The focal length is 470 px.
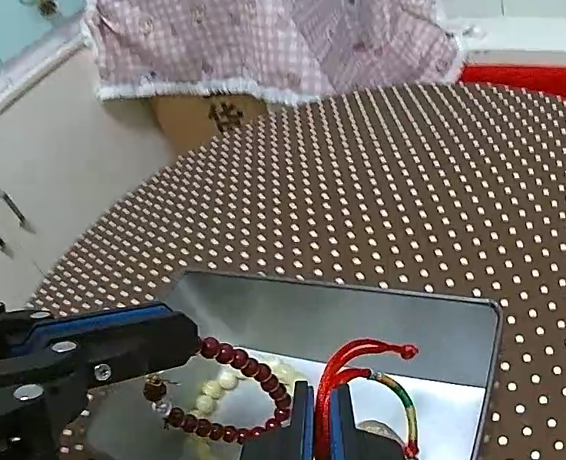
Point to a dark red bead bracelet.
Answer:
[246, 366]

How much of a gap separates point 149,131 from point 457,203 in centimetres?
105.3

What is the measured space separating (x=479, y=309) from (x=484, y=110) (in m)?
0.258

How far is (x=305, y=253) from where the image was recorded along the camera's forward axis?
301 millimetres

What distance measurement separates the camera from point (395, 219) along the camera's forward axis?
0.297m

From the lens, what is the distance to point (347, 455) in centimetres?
8.5

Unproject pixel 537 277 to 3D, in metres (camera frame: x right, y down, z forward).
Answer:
(0.136, 0.023, 0.228)

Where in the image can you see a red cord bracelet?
(328,389)

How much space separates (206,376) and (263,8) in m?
0.773

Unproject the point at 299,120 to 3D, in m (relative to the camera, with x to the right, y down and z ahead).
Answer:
(0.014, -0.102, 0.434)

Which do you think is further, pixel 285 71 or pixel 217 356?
pixel 285 71

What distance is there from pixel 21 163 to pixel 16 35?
0.330 metres

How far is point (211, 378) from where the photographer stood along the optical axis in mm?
238

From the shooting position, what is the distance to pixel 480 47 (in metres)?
1.146

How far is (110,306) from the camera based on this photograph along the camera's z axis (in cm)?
32.5

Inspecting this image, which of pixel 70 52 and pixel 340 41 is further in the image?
pixel 340 41

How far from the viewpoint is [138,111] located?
3.832ft

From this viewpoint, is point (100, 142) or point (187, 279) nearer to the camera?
point (187, 279)

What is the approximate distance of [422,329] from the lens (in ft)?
0.580

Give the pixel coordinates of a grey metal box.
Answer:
(484, 385)
